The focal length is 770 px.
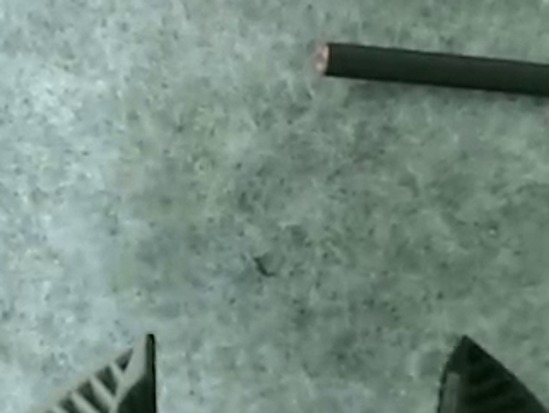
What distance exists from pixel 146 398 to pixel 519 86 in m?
0.079

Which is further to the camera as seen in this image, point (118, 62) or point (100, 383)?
point (118, 62)

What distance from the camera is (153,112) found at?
133mm

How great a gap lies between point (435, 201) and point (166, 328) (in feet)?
0.171

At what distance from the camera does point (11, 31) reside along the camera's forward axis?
13.0cm

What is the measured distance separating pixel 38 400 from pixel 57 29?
6.5 cm

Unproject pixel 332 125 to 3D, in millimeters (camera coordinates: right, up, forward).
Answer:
(10, 14, 134)

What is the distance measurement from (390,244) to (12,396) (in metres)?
0.072

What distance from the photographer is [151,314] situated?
13.5 cm

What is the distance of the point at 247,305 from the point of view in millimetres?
136

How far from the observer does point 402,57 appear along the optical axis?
13.0cm

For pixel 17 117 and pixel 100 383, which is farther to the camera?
pixel 17 117

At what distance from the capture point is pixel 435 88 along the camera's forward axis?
13.4 centimetres

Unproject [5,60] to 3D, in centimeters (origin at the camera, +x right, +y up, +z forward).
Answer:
(-4.6, 2.5, 13.1)

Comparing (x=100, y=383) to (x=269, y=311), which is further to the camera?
(x=269, y=311)

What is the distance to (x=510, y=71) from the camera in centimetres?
13.2

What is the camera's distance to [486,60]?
13.2 cm

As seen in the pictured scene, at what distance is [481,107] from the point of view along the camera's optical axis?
13.4cm

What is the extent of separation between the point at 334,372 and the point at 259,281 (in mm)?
21

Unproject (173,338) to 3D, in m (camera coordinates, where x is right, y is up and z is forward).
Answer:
(-0.018, -0.023, 0.136)
